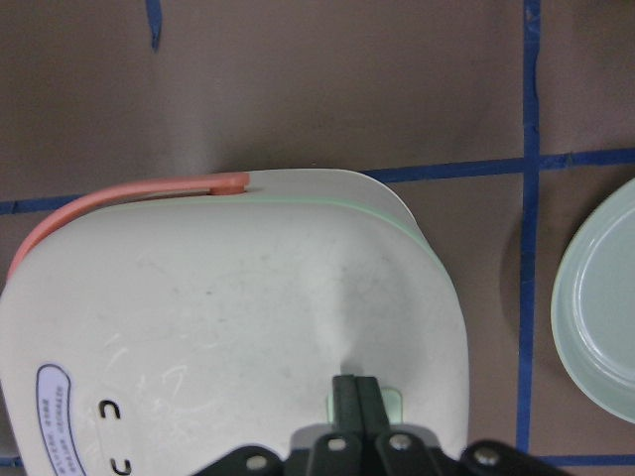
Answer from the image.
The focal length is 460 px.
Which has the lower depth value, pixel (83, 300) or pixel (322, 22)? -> pixel (83, 300)
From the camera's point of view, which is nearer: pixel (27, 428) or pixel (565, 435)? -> pixel (27, 428)
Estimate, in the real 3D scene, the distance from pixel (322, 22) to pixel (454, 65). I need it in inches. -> 3.5
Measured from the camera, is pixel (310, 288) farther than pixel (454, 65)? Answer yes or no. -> No
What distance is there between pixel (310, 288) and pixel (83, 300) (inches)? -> 3.1
